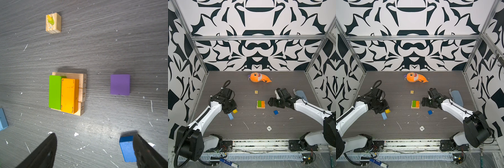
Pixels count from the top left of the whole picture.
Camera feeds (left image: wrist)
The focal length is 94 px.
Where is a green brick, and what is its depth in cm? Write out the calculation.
Position in the image: (55, 92)
Edges: (52, 108), (57, 76)
Size in the image = √((57 − 52)² + (108 − 76)²) = 32 px
Real size ≈ 6.0 cm
Depth = focal length × real size ÷ size in the image = 94 × 6.0 ÷ 32 = 17.6 cm
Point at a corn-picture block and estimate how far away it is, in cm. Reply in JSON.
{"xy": [53, 22], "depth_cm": 19.1}
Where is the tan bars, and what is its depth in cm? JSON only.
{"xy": [82, 94], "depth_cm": 17.4}
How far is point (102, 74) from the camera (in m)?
0.17
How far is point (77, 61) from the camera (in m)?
0.19
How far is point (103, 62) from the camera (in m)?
0.17
